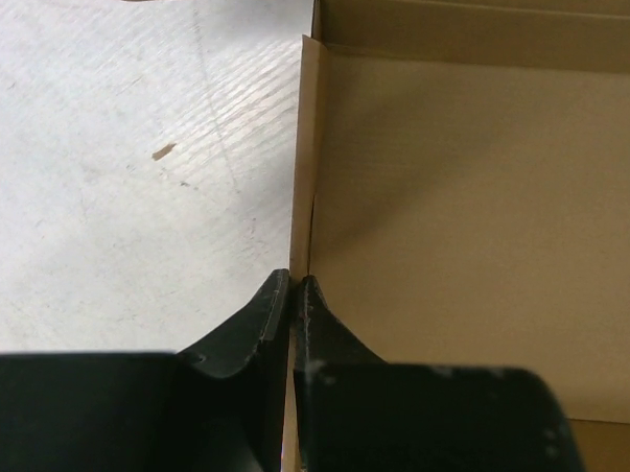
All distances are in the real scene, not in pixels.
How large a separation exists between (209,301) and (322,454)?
19.1 cm

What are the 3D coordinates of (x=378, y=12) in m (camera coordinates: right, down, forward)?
(0.024, -0.085, 0.155)

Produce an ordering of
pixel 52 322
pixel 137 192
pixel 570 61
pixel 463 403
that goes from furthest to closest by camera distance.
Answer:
pixel 52 322, pixel 137 192, pixel 570 61, pixel 463 403

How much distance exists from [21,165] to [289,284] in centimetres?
15.1

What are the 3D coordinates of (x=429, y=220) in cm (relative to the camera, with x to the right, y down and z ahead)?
(5.4, -0.7, 19.4)

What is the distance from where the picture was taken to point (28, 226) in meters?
0.200

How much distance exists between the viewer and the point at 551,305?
20.5 centimetres

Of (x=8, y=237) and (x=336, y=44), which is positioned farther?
(x=8, y=237)

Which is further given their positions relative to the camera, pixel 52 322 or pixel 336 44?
pixel 52 322

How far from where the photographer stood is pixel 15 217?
198mm

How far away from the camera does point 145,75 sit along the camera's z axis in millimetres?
175

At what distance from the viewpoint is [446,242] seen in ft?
0.648

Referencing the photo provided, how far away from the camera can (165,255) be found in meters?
0.203

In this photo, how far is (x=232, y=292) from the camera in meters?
0.210

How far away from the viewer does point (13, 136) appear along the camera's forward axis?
18.4 centimetres

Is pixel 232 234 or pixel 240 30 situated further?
pixel 232 234

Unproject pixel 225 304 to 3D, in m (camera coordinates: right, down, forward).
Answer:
(-0.046, 0.035, 0.212)

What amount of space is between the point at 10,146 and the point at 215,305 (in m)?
0.121

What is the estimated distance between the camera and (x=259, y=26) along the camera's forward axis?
16.7cm

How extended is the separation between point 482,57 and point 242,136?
106 millimetres

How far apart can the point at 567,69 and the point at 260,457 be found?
0.188 m

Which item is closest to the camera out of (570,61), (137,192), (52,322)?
(570,61)

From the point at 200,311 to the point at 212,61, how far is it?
122 mm
